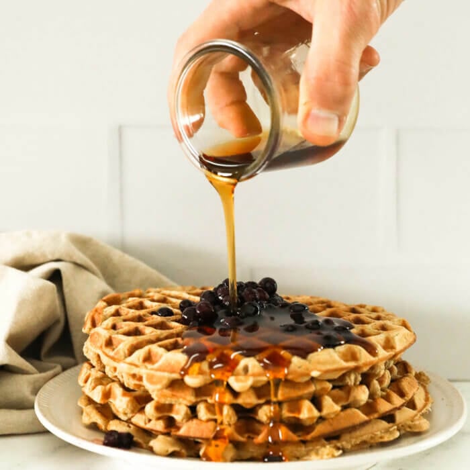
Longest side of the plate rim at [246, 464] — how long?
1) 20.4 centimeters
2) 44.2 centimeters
1

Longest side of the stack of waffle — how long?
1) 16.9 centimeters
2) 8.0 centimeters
1

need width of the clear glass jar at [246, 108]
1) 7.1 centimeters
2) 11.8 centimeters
1

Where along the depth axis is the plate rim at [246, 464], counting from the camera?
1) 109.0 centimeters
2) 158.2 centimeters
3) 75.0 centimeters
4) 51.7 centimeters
4

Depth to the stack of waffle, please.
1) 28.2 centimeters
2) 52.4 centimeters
2

